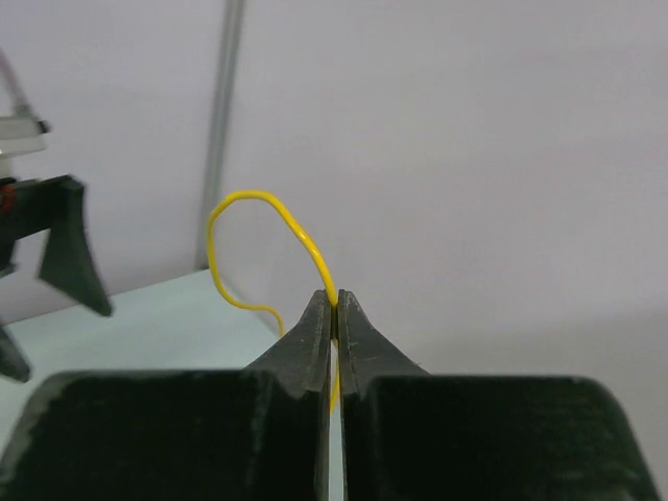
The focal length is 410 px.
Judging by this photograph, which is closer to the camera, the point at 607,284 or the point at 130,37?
the point at 607,284

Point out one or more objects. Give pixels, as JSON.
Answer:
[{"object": "cable", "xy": [302, 236]}]

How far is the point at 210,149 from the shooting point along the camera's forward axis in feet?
3.07

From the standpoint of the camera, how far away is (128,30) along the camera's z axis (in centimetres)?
70.2

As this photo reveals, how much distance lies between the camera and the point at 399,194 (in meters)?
0.65

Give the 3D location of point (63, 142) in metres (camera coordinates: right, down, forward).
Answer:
(-0.493, -0.198, 0.723)

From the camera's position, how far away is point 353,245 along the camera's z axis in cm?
73.1

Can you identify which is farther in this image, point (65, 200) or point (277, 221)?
point (277, 221)

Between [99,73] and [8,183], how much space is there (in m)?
0.51

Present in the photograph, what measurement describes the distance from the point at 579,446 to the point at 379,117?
0.65 m

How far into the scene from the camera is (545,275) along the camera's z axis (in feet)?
1.73

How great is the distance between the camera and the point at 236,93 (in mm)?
863

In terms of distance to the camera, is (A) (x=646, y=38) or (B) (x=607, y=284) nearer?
(A) (x=646, y=38)

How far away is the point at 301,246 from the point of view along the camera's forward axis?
2.687 feet

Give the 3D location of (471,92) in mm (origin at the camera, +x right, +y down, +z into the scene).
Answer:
(177, -214, 540)

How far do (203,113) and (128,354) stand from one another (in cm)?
52.2

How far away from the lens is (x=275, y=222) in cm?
85.7

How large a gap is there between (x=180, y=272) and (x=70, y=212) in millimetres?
753
